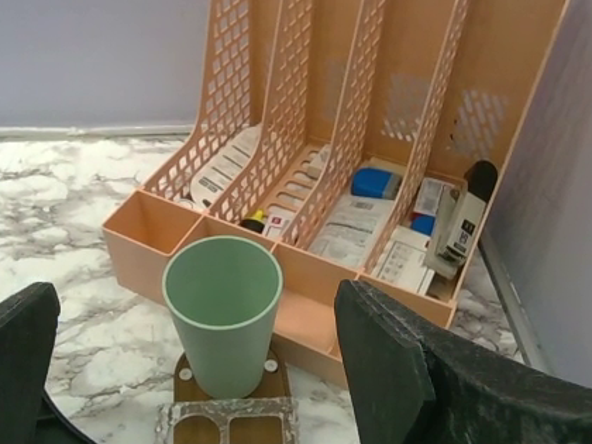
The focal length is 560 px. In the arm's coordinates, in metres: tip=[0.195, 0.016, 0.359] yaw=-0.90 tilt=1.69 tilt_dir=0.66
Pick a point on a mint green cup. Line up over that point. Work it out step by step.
Mint green cup: pixel (223, 282)
Where the gripper would land: below the image
Error right in the image: about 0.001 m
Error up in the image: about 0.202 m
Image right, in the arm's axes = (cos(yaw), sin(yaw)) = (cos(-0.90), sin(-0.90)) = (0.622, -0.783)
Image up, in the arm's axes = (-sin(yaw), cos(yaw)) = (0.783, 0.622)
Move = error right * image right + error up * image up = 0.001 * (0.622, -0.783) + 0.202 * (0.783, 0.622) = (0.159, 0.125) m
Target = tip + move = (0.195, 0.016) + (0.159, 0.125) = (0.354, 0.141) m
Distance to move = sqrt(0.159^2 + 0.125^2) = 0.202 m
Lined up before the move (within 0.02 m)? 0.202 >= 0.02, so no
